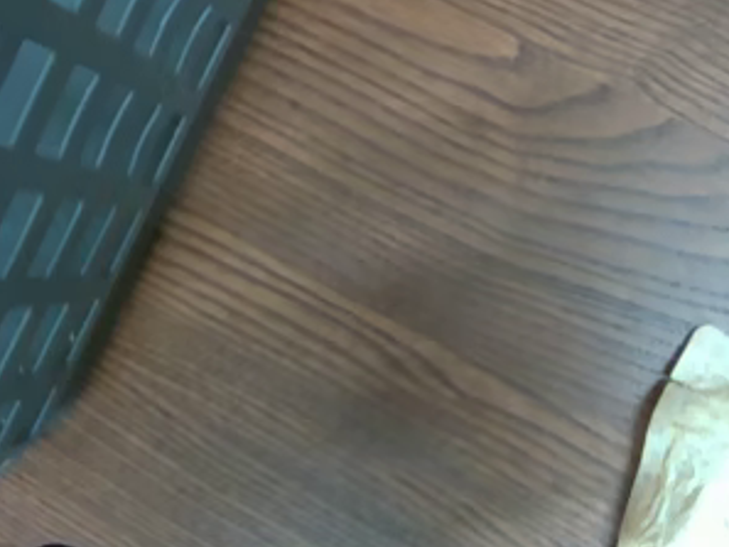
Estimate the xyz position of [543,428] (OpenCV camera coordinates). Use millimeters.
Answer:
(72, 62, 310)

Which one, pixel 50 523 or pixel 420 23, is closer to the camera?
pixel 420 23

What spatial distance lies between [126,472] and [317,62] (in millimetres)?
190

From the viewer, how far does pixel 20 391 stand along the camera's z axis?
290mm

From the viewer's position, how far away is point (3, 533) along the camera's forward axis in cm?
36.4

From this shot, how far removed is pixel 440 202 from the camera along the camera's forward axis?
1.055 feet

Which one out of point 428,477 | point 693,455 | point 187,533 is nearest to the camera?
point 693,455

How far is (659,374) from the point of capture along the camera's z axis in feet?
0.985

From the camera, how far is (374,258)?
32.7cm

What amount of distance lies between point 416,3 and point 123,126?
5.04 inches

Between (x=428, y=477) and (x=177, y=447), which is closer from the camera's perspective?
(x=428, y=477)

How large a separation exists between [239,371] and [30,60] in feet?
0.536

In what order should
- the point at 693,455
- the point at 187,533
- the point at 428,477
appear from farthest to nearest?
1. the point at 187,533
2. the point at 428,477
3. the point at 693,455

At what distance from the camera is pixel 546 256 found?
311 mm

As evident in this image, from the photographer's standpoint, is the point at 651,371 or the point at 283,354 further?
the point at 283,354

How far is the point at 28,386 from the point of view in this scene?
29.2 centimetres

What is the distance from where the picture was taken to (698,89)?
300mm

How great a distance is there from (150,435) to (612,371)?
194mm

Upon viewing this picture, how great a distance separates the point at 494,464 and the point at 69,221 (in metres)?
0.177

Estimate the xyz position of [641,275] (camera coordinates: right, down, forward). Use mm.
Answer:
(109, 1, 303)

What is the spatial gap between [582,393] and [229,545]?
0.161 metres

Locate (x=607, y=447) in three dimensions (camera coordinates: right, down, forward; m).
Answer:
(0.096, 0.069, 0.304)

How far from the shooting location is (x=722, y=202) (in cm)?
29.7
